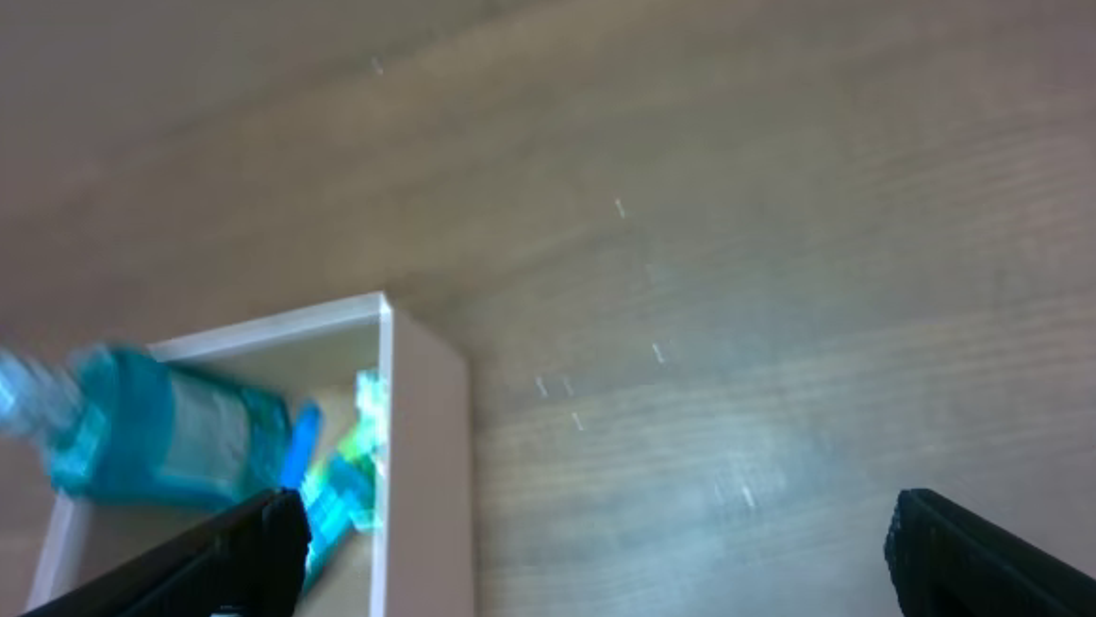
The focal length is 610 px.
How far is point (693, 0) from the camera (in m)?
0.493
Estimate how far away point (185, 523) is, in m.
0.381
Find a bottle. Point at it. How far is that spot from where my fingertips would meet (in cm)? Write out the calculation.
Where the fingertips would meet: at (587, 524), depth ≈ 9.5 cm
Bottle: at (151, 433), depth ≈ 31.2 cm
Forward = object depth − fingertip depth = 31.2 − 9.5 = 21.7 cm
Right of the fingertips ≈ -22.5 cm
Down from the fingertips ≈ 3.4 cm
Straight-line distance = √(forward² + right² + down²) = √(21.7² + (-22.5)² + 3.4²) = 31.4 cm
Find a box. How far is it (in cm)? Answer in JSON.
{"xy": [391, 593], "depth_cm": 26.1}
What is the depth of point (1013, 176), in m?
0.365
